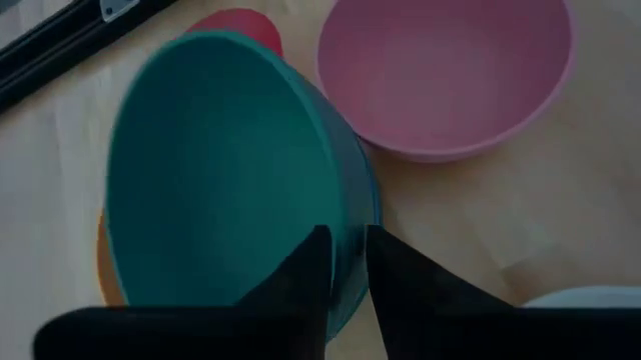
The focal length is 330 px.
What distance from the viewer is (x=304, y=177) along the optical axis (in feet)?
0.59

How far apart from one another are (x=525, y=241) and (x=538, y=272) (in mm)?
21

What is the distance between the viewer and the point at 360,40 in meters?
0.25

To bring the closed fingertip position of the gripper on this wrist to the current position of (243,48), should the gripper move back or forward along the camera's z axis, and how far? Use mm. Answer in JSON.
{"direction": "forward", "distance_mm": 38}

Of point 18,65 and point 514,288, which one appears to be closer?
point 514,288

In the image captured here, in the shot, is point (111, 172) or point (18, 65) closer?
point (111, 172)

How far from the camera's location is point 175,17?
15.04 inches

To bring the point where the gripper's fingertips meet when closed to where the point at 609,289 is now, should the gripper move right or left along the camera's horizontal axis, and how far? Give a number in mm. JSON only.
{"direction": "right", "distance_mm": 124}

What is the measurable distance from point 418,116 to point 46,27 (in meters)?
0.48

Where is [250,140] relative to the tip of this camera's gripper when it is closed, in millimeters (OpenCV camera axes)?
(-52, -44, 80)

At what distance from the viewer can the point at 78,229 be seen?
335mm

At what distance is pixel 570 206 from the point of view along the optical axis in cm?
21.7

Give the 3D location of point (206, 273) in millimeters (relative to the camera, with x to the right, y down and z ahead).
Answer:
(-71, 55, 198)

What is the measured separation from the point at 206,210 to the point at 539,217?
0.22 m

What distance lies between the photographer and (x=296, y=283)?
0.07 metres

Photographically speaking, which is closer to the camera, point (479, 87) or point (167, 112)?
point (167, 112)

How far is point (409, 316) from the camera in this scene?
7.0cm

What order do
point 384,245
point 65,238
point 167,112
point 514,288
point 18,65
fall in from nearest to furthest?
point 384,245, point 167,112, point 514,288, point 65,238, point 18,65

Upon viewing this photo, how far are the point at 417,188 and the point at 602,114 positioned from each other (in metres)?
0.14

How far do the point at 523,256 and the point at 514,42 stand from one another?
5.73 inches

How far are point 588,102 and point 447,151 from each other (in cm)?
13.9

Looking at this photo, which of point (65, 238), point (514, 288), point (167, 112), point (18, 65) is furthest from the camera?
point (18, 65)

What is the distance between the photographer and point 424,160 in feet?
0.67

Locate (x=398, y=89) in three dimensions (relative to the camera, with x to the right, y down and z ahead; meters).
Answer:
(0.060, -0.076, 0.261)

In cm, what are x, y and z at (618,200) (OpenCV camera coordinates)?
(19.3, 1.1, 21.0)

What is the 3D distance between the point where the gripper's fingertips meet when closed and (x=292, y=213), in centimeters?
8.4

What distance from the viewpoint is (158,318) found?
3.5cm
